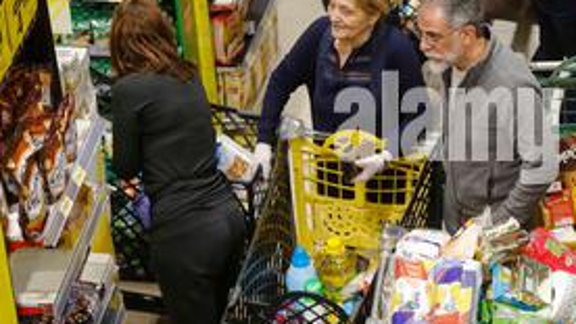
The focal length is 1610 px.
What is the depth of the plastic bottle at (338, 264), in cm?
598.8
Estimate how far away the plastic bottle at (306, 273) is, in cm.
575.0
